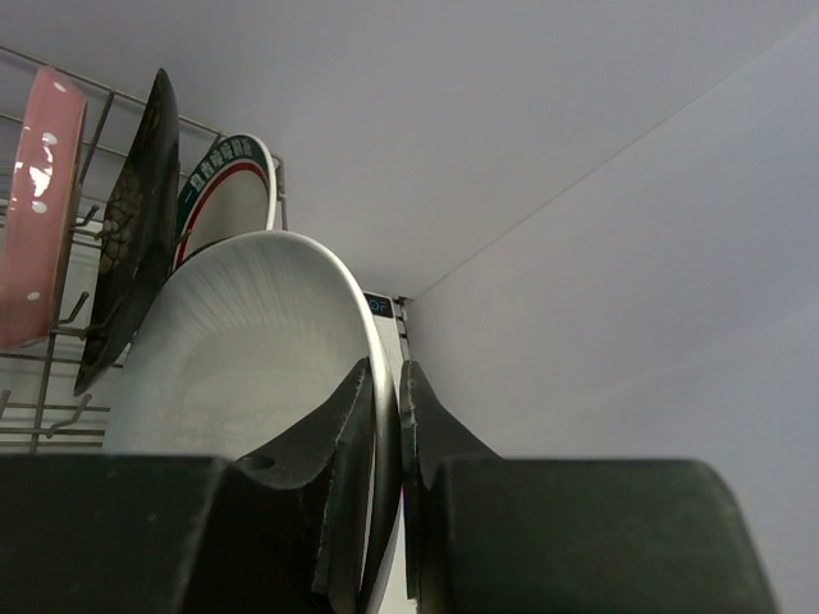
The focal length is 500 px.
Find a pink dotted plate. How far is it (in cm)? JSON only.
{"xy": [41, 204], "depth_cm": 27.3}
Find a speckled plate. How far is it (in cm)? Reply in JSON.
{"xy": [126, 229], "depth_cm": 40.3}
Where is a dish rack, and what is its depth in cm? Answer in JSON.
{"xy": [39, 421], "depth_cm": 37.8}
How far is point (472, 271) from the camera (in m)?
0.705
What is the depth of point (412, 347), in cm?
77.2
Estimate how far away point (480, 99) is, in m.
0.474
